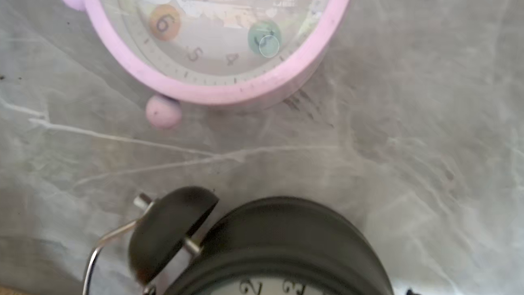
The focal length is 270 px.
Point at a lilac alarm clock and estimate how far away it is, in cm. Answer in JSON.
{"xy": [214, 0], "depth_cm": 9.1}
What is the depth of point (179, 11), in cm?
9.2
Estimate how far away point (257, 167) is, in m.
0.117
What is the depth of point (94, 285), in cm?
12.7
